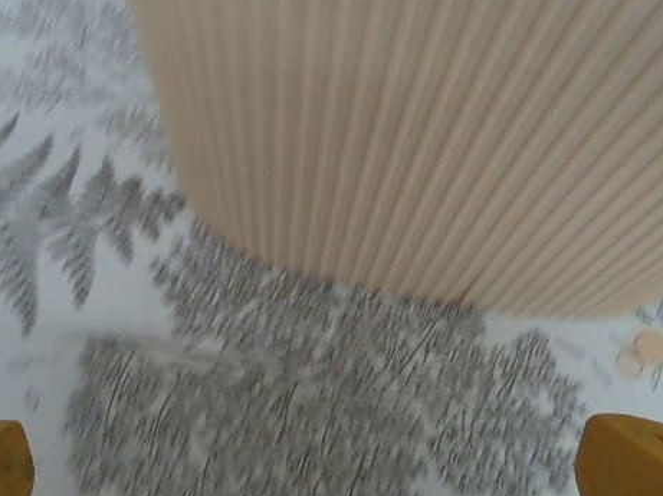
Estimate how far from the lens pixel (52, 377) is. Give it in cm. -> It's 16.4 centimeters away.
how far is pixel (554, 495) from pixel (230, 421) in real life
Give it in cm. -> About 9.5 centimeters.
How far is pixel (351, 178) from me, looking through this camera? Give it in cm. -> Roughly 14.8 centimeters from the viewpoint.
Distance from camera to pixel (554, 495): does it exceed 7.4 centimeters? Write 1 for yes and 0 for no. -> 1
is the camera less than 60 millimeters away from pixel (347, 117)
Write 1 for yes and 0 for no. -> 0
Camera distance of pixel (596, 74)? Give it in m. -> Its depth is about 0.108 meters.
